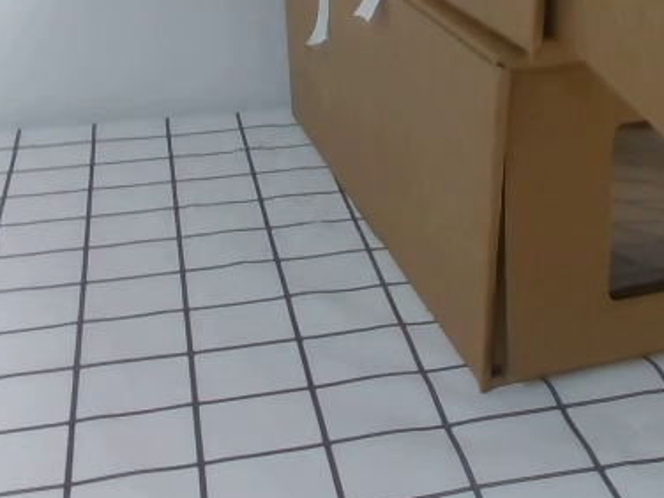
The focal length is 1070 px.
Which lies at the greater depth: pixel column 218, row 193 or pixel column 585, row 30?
pixel column 218, row 193
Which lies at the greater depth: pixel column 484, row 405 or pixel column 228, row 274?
pixel column 228, row 274
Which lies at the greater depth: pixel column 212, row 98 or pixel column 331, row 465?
pixel column 212, row 98
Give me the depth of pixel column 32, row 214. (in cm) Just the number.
59.5
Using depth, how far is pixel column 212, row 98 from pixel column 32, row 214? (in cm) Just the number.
16.6
